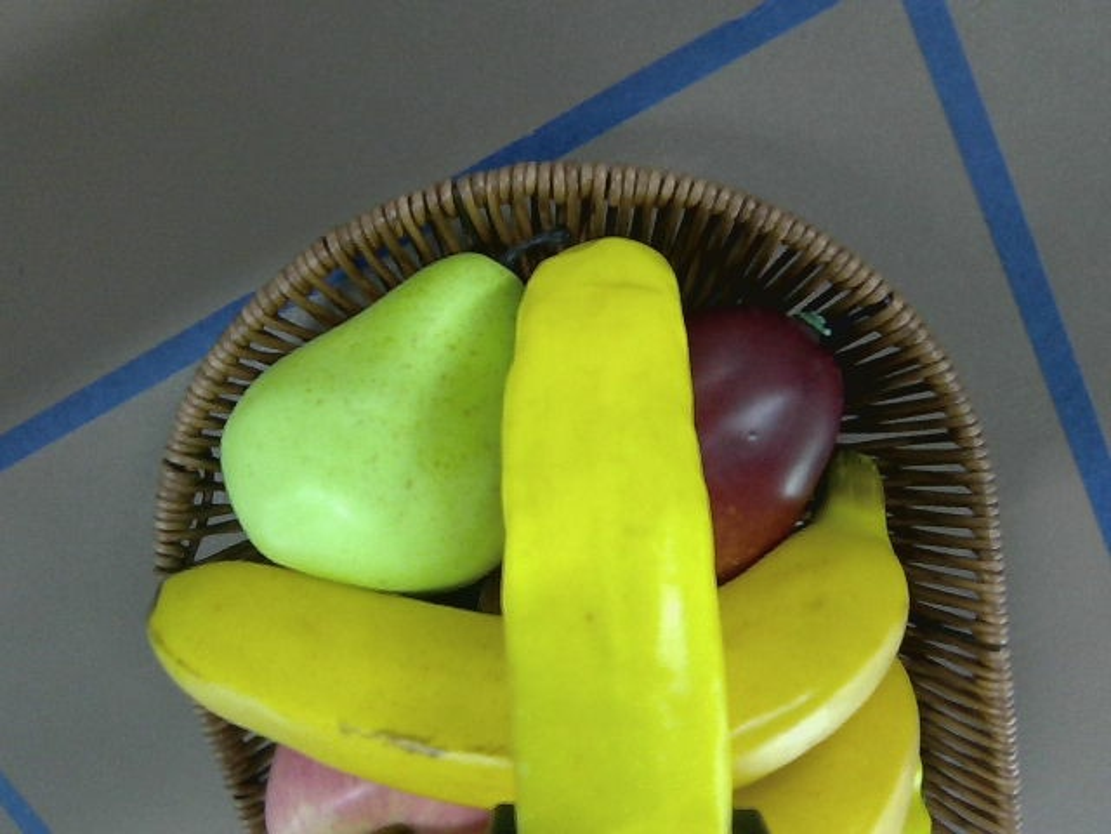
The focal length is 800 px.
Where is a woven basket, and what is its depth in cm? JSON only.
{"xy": [735, 251], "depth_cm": 20.4}
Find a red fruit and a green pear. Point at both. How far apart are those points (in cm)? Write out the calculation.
Red fruit: at (769, 398), depth ~ 18.8 cm
Green pear: at (360, 452), depth ~ 17.7 cm
Difference in the image plane ~ 9.4 cm
Depth difference = 18.8 - 17.7 = 1.1 cm
Distance = sqrt(difference in the image plane**2 + depth difference**2) = sqrt(9.4**2 + 1.1**2) = 9.5 cm
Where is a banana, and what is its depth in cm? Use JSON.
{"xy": [851, 786], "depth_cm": 17.5}
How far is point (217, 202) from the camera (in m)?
0.236
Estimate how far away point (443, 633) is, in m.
0.178
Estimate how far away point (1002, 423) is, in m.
0.243
